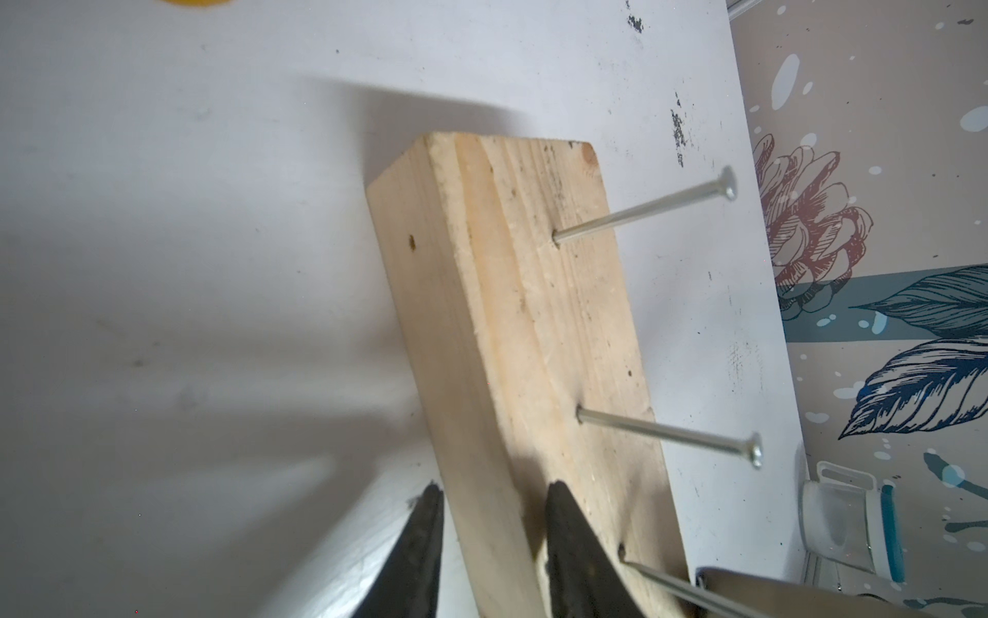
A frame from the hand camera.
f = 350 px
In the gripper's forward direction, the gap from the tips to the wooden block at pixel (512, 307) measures 0.022 m.
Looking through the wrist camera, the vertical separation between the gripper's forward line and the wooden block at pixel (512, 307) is 0.044 m up.
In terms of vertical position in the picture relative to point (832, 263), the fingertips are further down.
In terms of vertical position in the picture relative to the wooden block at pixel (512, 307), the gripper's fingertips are further down.
